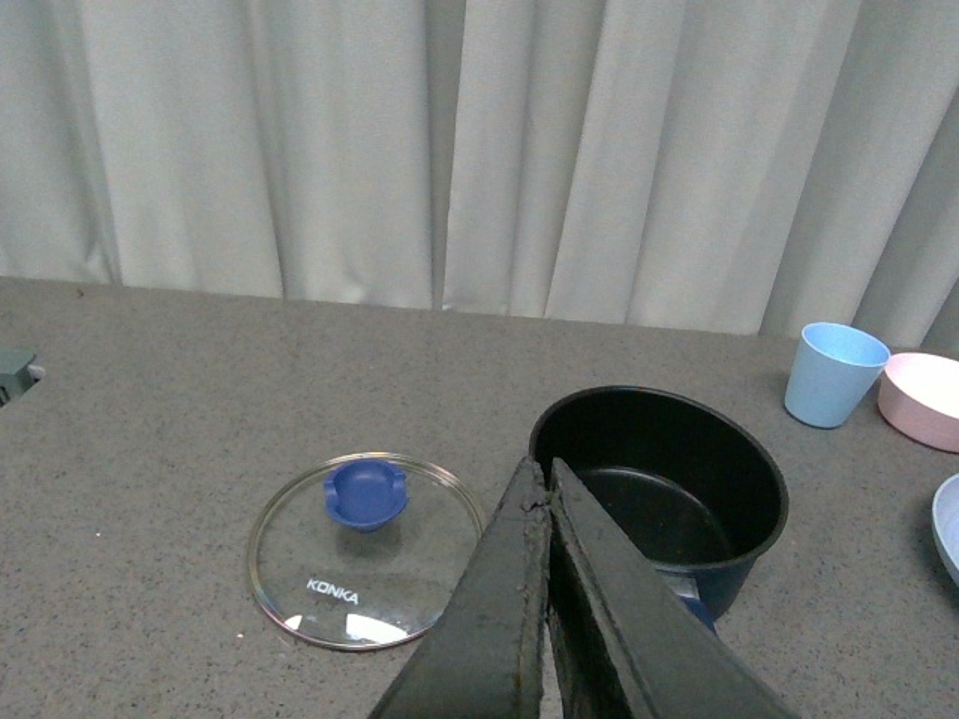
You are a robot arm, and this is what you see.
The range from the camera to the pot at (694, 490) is 47.6 centimetres.
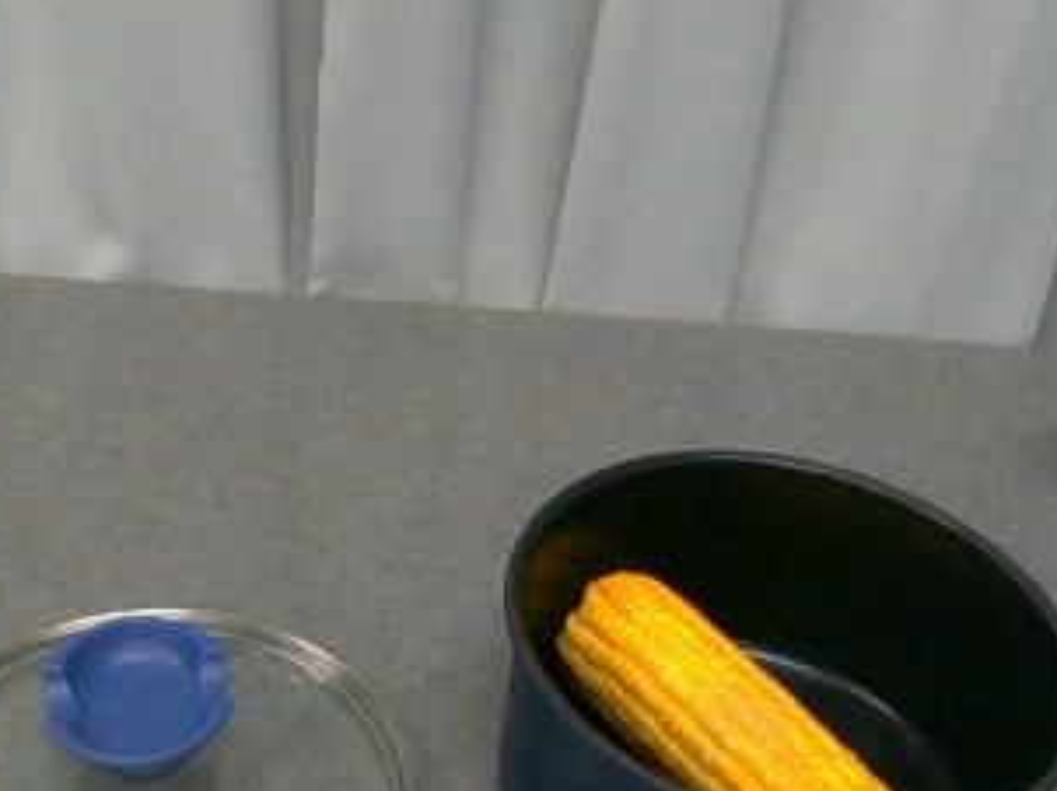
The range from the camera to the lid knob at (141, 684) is 42.2 centimetres.
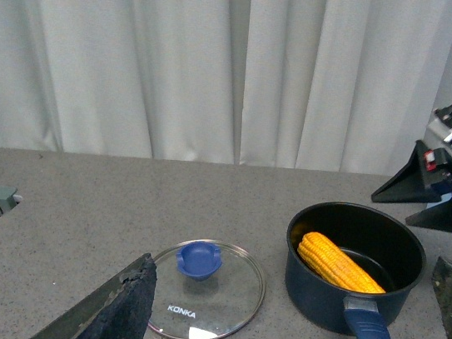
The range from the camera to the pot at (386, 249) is 46.5 centimetres.
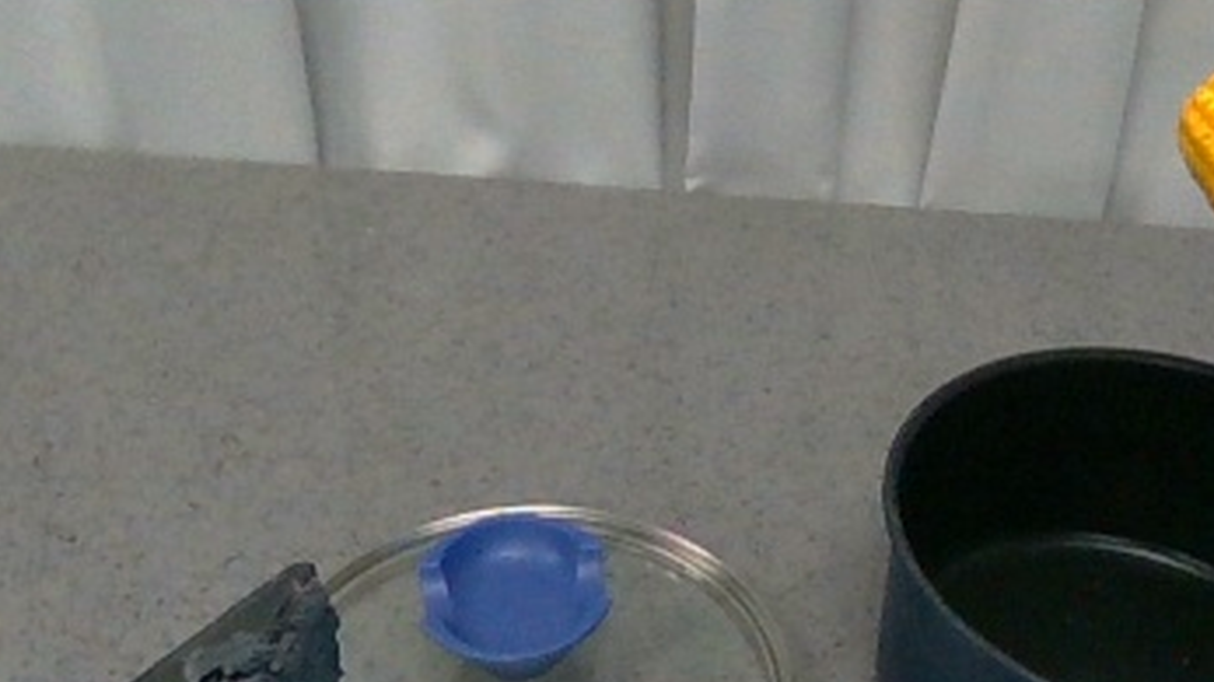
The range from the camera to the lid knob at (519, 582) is 42.1 centimetres.
